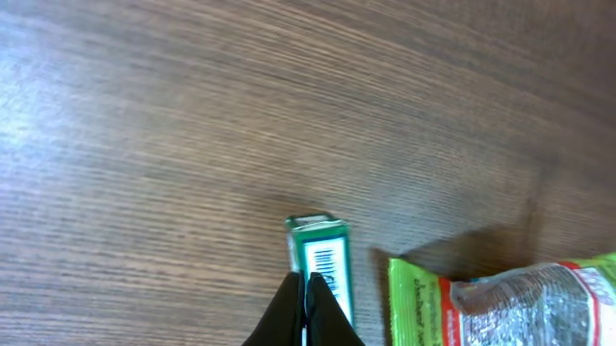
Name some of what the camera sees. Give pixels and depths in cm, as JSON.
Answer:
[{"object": "green snack packet", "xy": [509, 298], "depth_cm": 15.0}]

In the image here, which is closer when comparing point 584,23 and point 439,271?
point 439,271

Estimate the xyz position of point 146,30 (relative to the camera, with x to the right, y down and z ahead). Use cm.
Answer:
(-7.5, -6.8, 14.7)

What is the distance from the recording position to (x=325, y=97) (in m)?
0.169

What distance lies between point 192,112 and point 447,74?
14.8 cm

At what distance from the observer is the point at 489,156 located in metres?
0.197

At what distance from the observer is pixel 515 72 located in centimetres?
20.0

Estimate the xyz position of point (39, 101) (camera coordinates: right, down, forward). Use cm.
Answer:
(-11.8, -3.1, 13.7)

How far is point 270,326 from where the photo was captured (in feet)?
0.203

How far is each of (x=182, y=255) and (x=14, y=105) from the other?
9.8cm

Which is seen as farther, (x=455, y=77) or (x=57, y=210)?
(x=455, y=77)

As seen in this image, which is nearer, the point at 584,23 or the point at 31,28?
the point at 31,28

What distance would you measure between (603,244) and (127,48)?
0.328m

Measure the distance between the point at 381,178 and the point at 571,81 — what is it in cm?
15.8

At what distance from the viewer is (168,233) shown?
15.1 centimetres

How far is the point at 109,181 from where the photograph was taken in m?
0.145

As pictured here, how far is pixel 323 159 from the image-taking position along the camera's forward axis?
17.0 centimetres

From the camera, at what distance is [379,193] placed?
17.8 cm
